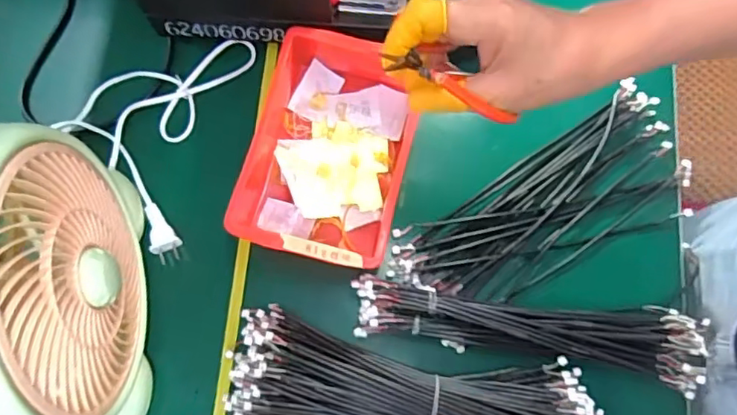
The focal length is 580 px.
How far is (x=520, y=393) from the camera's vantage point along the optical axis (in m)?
0.47

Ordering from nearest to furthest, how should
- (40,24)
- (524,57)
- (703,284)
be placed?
(524,57), (703,284), (40,24)

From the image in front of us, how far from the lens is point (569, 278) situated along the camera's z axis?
50.9cm

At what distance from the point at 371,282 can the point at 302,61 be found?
222mm

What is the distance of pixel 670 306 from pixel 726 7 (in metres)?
0.28

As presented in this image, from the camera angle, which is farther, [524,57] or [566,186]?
[566,186]

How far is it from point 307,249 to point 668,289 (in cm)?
31.8

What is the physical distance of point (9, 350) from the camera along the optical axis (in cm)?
30.6

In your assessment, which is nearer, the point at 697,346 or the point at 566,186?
the point at 697,346

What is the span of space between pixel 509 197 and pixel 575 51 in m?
0.22

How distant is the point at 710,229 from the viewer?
1.788 feet

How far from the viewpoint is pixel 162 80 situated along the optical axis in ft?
1.80

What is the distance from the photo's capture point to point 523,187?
529 mm

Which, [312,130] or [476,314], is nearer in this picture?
[476,314]

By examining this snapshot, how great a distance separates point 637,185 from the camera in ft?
1.76

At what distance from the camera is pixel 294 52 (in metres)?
0.53

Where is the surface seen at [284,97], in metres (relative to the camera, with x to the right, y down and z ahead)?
(-0.078, -0.103, 0.542)

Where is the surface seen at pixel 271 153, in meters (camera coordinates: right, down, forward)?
(-0.088, -0.049, 0.528)

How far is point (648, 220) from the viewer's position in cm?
52.7

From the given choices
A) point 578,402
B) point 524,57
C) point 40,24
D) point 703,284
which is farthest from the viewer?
point 40,24

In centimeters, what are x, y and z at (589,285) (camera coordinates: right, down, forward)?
(19.4, 6.9, 50.7)

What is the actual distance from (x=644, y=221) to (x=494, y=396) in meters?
0.21

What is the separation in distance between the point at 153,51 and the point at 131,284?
292mm
